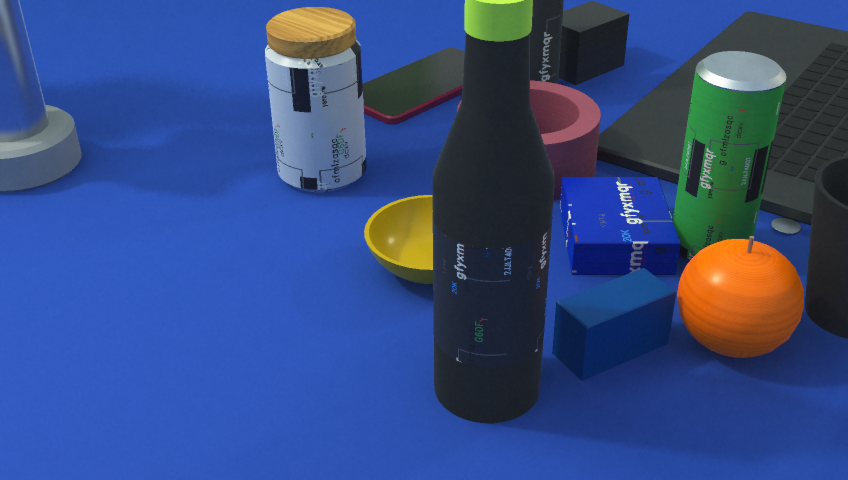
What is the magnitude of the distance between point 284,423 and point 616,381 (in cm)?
18.8

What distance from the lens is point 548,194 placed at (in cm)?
47.6

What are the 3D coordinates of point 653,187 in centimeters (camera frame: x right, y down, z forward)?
(16.0, -3.7, 69.3)

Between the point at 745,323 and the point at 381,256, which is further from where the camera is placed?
the point at 381,256

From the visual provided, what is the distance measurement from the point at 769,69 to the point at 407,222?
0.252 metres

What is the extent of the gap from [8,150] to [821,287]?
0.567m

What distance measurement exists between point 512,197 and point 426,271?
0.162 meters

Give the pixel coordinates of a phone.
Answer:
(415, 87)

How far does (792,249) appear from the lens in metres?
0.674

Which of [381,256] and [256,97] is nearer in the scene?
[381,256]

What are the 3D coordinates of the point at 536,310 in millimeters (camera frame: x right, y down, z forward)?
(58, 36, 510)

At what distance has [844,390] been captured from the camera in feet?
1.832

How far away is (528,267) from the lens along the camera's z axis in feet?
1.602

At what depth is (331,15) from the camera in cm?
70.8

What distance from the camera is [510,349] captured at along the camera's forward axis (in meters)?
0.513

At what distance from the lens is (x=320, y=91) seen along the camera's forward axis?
692 mm

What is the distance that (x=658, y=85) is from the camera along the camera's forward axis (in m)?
0.862

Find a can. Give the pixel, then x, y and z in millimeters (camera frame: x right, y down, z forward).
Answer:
(726,148), at (184, -56, 604)

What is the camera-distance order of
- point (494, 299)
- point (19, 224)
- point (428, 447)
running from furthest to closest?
point (19, 224) → point (428, 447) → point (494, 299)
